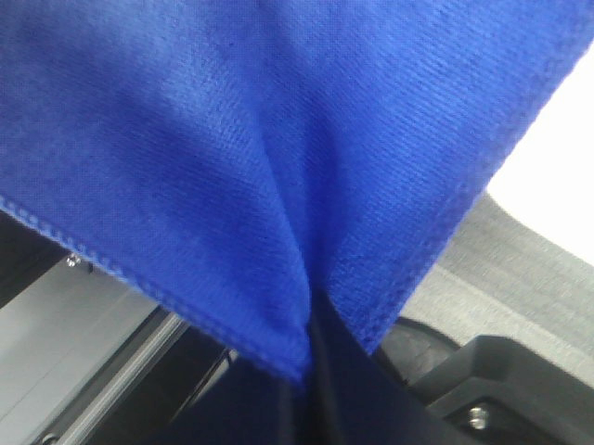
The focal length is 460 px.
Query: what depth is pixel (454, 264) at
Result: Maybe 136.1 centimeters.
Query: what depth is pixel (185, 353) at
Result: Maybe 40.3 centimeters.
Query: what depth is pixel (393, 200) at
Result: Maybe 11.3 centimeters.
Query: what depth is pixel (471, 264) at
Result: Maybe 133.0 centimeters.
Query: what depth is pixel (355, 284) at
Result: Maybe 11.0 centimeters.
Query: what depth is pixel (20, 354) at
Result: Maybe 35.5 centimeters.
